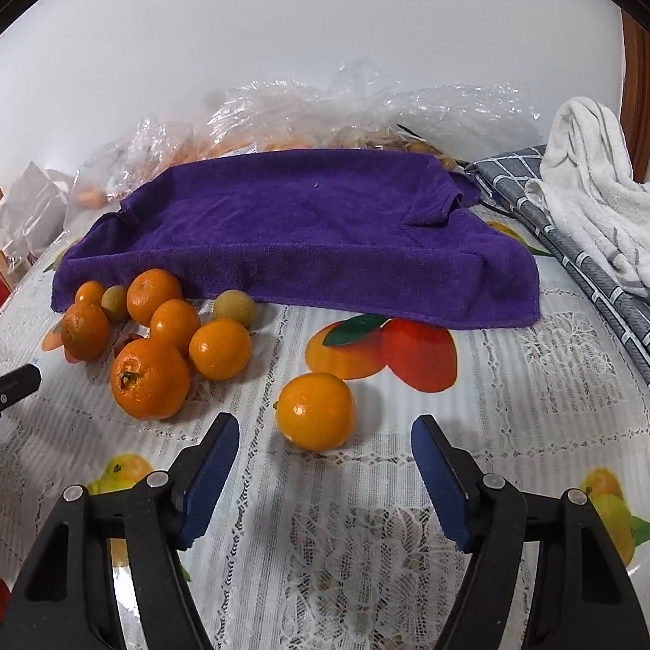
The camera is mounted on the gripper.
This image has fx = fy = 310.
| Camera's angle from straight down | 42° |
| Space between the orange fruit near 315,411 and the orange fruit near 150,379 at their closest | 48 mm |
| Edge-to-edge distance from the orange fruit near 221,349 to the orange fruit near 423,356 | 69 mm |
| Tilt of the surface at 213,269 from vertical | 8° |
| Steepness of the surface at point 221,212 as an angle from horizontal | 1° |
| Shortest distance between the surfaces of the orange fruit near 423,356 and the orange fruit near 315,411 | 38 mm |
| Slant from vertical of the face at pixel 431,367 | 88° |
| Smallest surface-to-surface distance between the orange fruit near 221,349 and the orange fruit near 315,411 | 32 mm |
